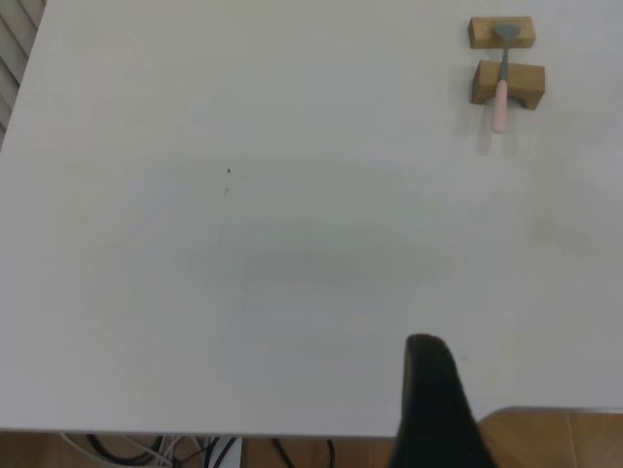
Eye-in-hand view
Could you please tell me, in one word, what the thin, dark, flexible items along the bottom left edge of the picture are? Cables
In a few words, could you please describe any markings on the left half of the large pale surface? A few small dark specks
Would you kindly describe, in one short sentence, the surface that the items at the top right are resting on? They are on a plain white tabletop.
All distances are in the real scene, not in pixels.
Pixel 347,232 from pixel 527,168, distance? The distance is about 17.8cm.
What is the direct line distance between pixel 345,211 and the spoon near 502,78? ~19.4cm
